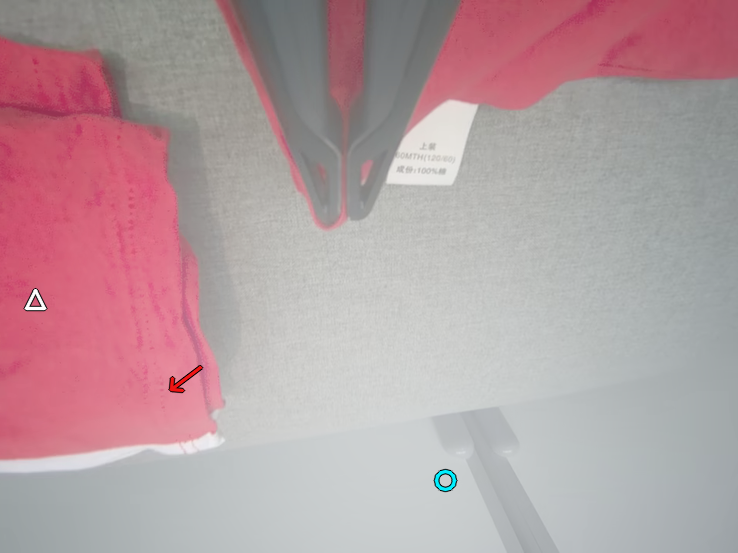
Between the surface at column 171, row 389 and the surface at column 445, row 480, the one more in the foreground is the surface at column 171, row 389.
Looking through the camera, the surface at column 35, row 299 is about 99 millimetres away.
